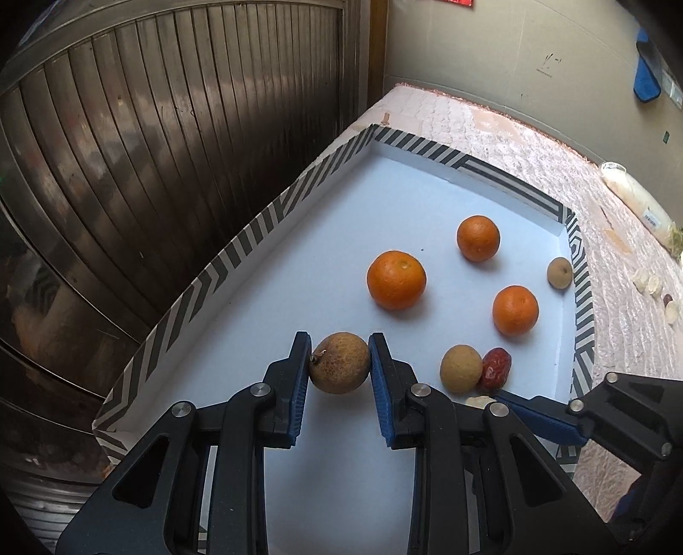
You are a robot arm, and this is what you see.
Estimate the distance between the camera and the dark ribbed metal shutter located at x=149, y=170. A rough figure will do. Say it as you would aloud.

One hundred seventy-five millimetres.

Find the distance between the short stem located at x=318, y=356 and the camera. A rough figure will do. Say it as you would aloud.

One hundred three millimetres.

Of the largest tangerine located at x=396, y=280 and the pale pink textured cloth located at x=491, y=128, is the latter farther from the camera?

Yep.

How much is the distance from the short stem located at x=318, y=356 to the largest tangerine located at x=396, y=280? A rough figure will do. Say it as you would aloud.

Fifty-eight millimetres.

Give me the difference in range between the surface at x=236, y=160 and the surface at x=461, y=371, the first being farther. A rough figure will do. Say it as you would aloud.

One hundred seventy-nine millimetres.

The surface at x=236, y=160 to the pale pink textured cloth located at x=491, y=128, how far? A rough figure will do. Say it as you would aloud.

Four hundred eighteen millimetres.

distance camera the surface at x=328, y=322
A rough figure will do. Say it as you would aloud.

One hundred forty-eight millimetres.

